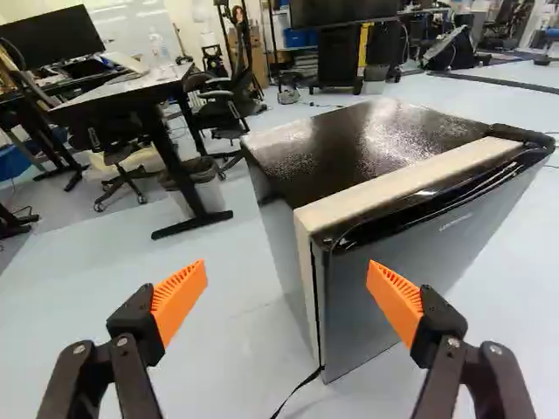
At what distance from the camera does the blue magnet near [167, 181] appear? Not in this picture
Where in the image can you see the floor? [79, 288]
what is distance between the surface at [343, 20] and the surface at [111, 264] 4.25m
How much farther away does the surface at [512, 39] sit than the surface at [355, 361]? 4.03m
